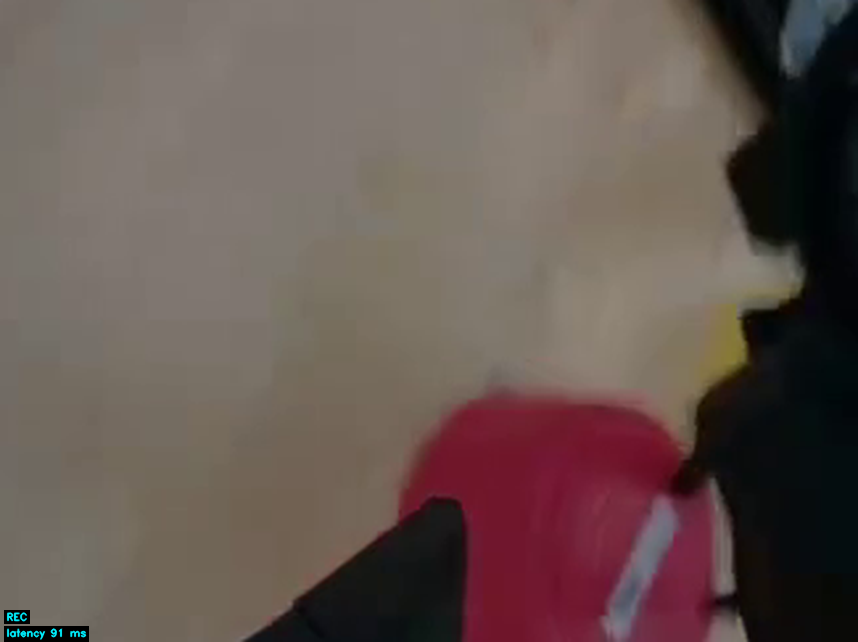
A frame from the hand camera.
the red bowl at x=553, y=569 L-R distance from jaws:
0.5 cm left.
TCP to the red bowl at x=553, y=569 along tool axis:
10.9 cm.
